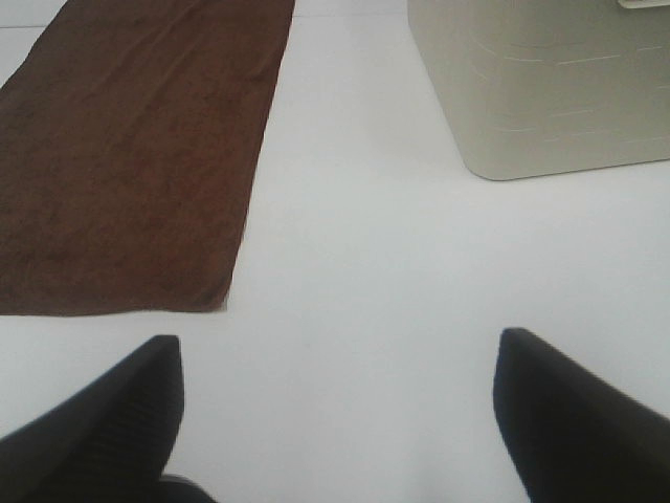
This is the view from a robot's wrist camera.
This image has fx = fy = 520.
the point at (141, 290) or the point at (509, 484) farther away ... point at (141, 290)
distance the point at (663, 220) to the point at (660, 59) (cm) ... 14
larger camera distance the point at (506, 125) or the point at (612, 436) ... point at (506, 125)
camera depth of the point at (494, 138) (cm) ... 44
